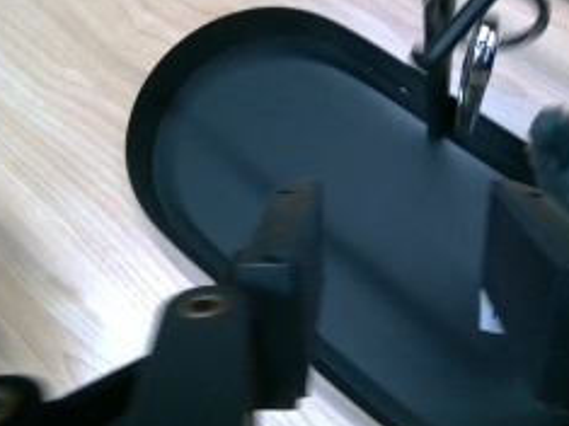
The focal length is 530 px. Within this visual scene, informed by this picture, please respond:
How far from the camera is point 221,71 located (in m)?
0.342

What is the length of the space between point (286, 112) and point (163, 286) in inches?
4.92

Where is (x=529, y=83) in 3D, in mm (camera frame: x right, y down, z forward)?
(143, -76, 290)

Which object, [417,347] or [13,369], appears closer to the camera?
[417,347]

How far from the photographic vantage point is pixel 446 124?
0.930ft

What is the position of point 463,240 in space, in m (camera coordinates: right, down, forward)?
(0.097, 0.015, 0.274)

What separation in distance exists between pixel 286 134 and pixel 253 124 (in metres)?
0.023

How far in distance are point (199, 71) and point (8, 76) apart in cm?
14.1

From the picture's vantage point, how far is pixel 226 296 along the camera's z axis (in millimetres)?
76

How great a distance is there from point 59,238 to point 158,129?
3.51 inches

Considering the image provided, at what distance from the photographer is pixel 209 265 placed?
304 mm

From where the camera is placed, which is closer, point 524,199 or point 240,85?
point 524,199

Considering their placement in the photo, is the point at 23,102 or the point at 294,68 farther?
the point at 23,102

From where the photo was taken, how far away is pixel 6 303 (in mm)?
341

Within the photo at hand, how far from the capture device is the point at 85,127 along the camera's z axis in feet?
1.181

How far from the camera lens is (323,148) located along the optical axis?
0.309 meters

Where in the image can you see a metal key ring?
[485, 15]

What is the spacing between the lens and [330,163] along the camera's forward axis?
1.003 ft
